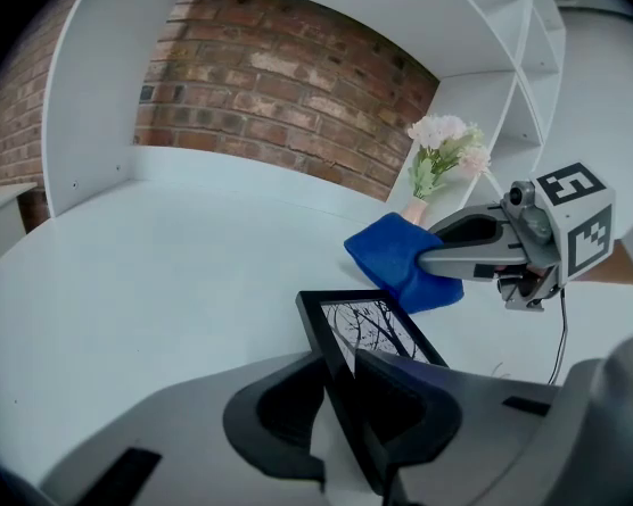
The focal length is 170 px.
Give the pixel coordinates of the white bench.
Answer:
(142, 279)

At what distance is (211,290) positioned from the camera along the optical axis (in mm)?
136

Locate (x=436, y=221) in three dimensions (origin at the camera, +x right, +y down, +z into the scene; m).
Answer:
(0.251, -0.072, 0.309)

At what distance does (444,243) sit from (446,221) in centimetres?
4.6

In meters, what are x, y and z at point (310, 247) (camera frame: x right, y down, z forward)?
(-0.010, -0.009, 0.259)

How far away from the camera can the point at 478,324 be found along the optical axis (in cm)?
21.0

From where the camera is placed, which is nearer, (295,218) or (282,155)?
(295,218)

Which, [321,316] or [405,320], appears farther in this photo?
[405,320]

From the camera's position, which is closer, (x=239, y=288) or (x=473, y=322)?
(x=239, y=288)

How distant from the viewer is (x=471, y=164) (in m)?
0.169

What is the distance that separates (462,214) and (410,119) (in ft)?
1.581

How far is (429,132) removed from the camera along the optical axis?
198 mm

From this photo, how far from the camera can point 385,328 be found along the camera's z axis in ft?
0.477

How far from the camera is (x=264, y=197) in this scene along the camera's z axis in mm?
405

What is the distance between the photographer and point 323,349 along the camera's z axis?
11.9 centimetres

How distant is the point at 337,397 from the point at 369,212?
1.567 feet

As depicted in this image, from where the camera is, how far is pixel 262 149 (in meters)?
0.416

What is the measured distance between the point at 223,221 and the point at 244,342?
7.84 inches
